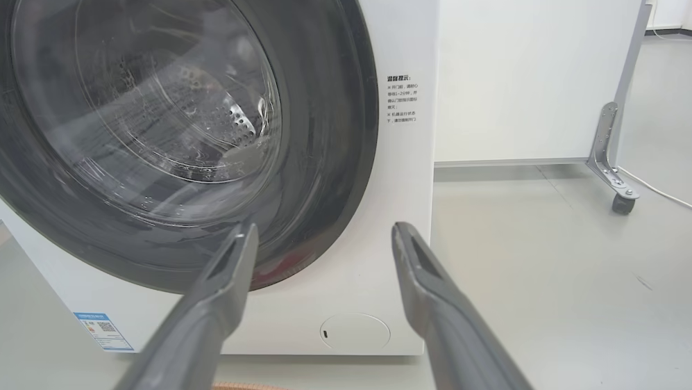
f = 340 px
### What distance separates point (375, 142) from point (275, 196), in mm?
135

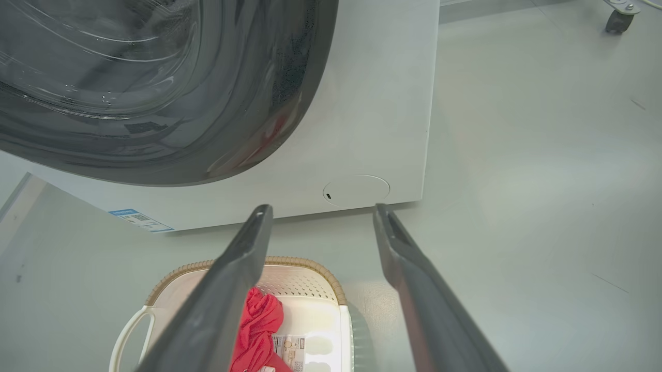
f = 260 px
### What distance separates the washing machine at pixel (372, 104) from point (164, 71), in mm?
228

